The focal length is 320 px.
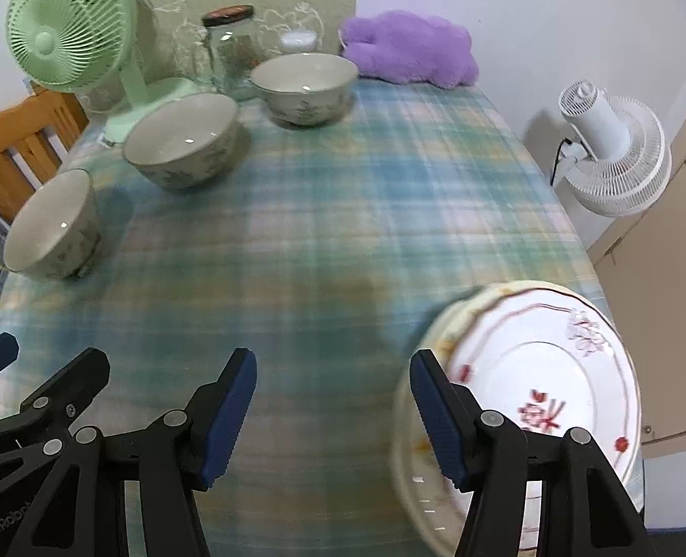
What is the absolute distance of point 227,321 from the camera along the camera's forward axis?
0.232 metres

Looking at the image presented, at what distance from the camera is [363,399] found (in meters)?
0.208

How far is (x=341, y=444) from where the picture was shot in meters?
0.192

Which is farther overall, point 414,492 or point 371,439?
point 371,439

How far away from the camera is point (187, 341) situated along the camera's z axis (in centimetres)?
22.2

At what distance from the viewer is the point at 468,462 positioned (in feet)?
0.209

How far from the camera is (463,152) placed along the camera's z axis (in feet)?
1.127

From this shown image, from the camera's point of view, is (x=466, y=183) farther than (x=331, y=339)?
Yes

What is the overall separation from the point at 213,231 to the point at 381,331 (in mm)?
173

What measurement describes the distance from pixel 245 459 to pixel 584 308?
0.265m

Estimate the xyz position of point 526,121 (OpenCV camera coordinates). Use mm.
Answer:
(437, -366, 595)

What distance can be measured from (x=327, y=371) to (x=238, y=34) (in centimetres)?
40.6

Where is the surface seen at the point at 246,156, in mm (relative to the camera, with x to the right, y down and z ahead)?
(-107, -136, 326)

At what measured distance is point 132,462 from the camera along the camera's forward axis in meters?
0.056

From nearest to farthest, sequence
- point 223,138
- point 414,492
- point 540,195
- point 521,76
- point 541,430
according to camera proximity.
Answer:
point 414,492 → point 541,430 → point 223,138 → point 540,195 → point 521,76

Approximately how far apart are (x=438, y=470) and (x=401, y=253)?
0.175 m

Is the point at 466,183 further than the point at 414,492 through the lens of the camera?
Yes

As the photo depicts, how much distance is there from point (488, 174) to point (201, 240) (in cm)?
31.5

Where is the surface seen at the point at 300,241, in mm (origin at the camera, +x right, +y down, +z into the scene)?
(-36, -32, 270)

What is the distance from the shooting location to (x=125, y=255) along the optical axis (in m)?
0.258

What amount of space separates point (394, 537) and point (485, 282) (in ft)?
0.702

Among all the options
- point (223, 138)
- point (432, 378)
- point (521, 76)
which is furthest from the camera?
point (521, 76)

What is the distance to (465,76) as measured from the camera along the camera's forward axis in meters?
0.413
